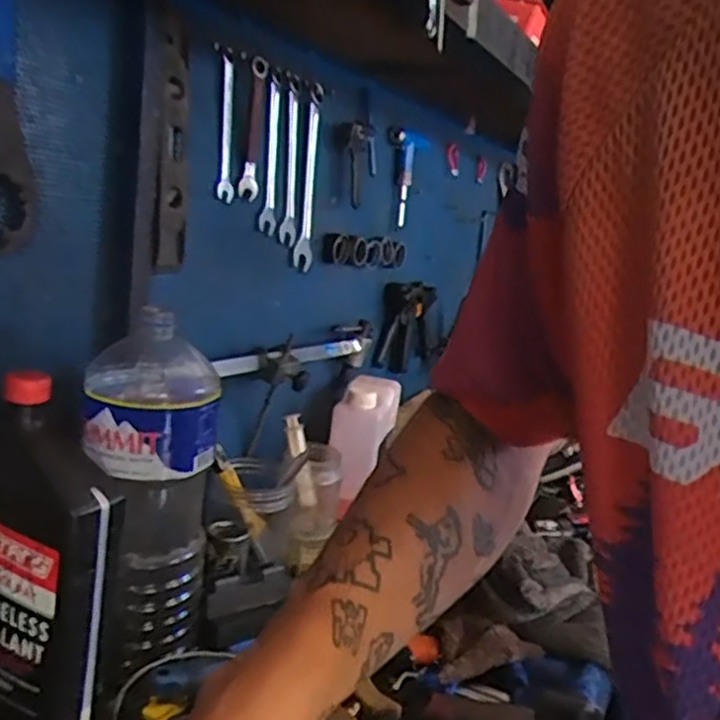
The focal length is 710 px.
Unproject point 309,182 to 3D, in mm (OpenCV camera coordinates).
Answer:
(-62, -218, 869)

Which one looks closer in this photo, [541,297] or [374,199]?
[541,297]

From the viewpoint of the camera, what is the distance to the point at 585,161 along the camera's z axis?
26.7 centimetres

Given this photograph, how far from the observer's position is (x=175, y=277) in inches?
26.42

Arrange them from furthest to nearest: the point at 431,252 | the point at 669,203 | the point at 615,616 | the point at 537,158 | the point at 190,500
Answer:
the point at 431,252 → the point at 190,500 → the point at 537,158 → the point at 615,616 → the point at 669,203

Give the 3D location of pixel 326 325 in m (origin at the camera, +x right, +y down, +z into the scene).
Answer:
(-0.045, -0.046, 0.957)

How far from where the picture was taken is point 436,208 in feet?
4.152

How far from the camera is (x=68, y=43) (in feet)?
1.593

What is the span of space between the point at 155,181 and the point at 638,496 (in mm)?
495

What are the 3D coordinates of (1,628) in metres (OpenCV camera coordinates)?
(-0.254, 0.191, 0.503)

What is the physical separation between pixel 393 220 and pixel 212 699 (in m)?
0.873

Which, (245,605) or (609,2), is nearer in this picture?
(609,2)

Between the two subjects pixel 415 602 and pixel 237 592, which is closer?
pixel 415 602

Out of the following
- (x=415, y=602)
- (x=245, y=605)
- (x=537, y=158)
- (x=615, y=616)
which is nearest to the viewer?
(x=615, y=616)

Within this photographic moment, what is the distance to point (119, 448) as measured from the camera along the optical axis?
523mm

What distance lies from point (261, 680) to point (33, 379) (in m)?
0.310

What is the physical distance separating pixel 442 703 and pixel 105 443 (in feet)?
1.080

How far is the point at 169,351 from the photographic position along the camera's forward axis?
56.4 cm

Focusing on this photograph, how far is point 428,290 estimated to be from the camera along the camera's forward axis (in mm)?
1245

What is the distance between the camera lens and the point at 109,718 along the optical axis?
539 mm

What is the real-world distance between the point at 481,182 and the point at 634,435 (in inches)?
50.88

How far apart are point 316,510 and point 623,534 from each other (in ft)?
1.960

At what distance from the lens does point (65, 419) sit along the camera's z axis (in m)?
0.526
